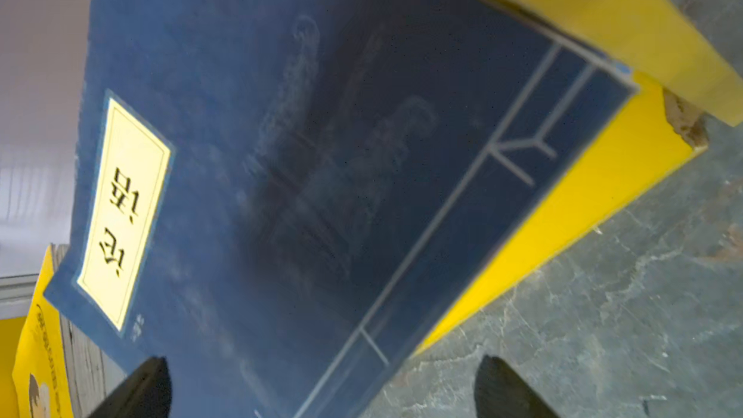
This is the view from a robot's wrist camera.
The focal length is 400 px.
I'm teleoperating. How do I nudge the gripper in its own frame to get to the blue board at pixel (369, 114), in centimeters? Move the gripper 1.2 cm right, 5.5 cm up and 1.9 cm forward.
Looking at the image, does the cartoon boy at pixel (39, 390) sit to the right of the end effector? no
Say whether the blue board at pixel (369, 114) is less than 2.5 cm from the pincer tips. no
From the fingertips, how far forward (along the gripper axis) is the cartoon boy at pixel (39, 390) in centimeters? Looks like 14.6 cm.
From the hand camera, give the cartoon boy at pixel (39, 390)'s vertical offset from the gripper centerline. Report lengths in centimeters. Should be 21.8 cm down.
